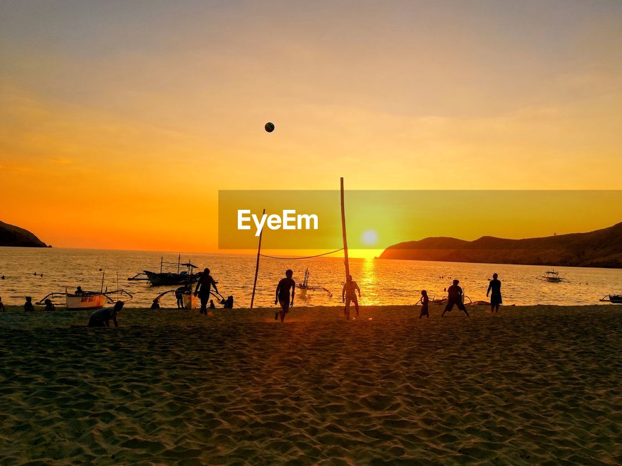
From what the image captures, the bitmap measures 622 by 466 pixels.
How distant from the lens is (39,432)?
19.1 ft

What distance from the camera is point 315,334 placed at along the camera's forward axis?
1446 centimetres

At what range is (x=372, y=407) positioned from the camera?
23.4 feet

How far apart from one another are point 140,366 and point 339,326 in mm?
9449

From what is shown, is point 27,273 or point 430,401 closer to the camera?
point 430,401

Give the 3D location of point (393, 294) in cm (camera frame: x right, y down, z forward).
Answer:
(1257, 946, 6073)

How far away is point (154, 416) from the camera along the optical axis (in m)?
6.48

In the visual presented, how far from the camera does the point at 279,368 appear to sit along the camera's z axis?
9465 millimetres

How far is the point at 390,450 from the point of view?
217 inches

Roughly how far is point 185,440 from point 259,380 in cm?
292

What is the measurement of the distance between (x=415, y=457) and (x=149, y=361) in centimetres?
685

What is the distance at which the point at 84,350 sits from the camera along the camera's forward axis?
1058 cm

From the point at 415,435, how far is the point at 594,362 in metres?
7.25

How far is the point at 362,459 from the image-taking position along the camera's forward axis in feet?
17.4

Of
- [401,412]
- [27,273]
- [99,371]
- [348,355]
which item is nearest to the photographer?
[401,412]

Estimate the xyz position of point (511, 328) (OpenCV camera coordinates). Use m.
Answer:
(8.10, 3.90, 16.03)

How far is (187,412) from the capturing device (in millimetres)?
6680

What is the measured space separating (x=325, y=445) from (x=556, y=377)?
621cm

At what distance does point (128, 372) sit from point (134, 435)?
326 cm

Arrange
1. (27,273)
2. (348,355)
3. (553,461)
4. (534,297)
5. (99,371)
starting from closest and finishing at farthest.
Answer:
1. (553,461)
2. (99,371)
3. (348,355)
4. (534,297)
5. (27,273)

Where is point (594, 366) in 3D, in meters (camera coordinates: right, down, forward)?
(7.07, 3.34, 9.82)

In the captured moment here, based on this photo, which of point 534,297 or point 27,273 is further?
point 27,273
